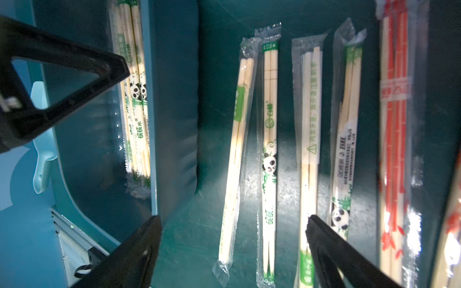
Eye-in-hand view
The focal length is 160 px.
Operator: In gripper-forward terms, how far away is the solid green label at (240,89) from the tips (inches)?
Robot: ~3.0 inches.
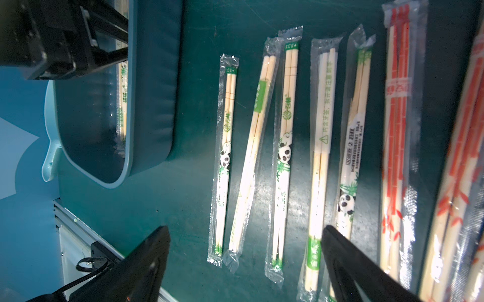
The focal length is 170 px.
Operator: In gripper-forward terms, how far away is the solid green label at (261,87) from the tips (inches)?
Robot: ~4.0 inches.
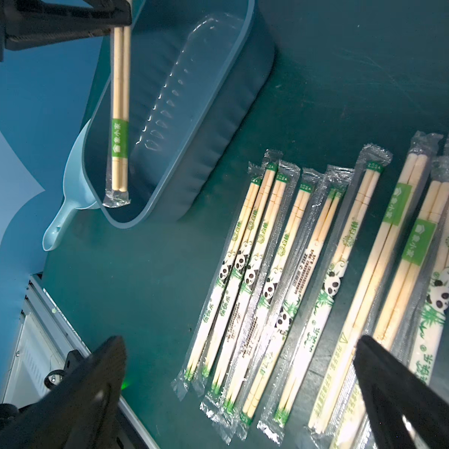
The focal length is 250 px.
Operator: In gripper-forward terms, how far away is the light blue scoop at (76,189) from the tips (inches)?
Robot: ~12.3 inches.
